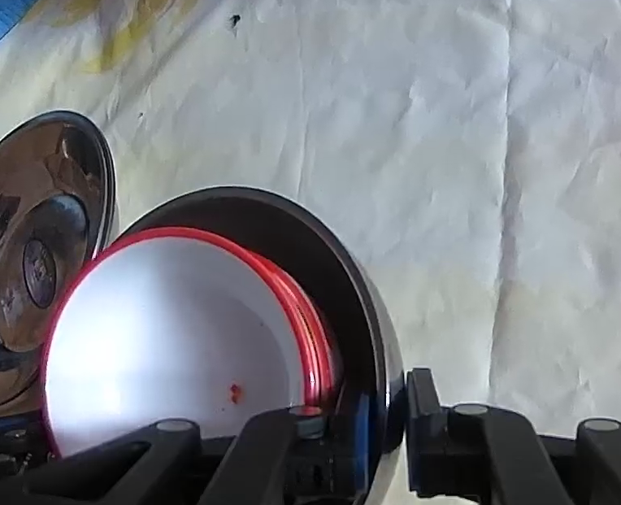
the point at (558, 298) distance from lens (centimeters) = 18
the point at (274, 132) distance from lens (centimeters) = 26
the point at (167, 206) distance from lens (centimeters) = 17
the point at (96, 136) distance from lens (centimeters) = 28
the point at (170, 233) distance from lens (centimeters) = 15
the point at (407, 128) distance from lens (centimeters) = 23
